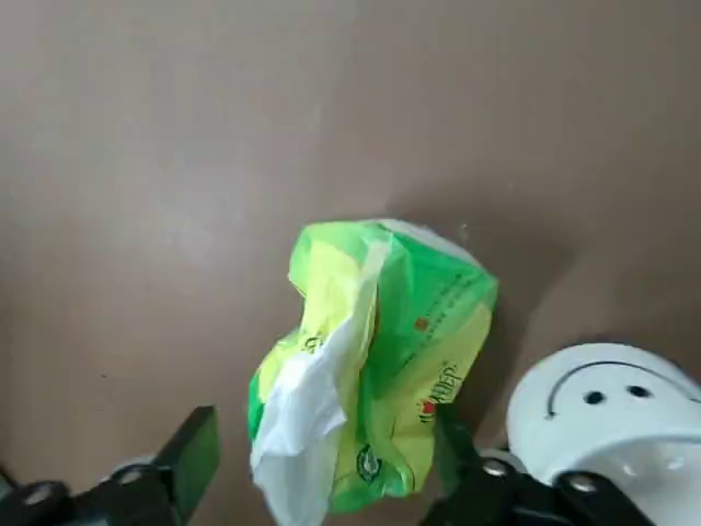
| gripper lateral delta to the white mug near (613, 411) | Right: 0.10 metres. |
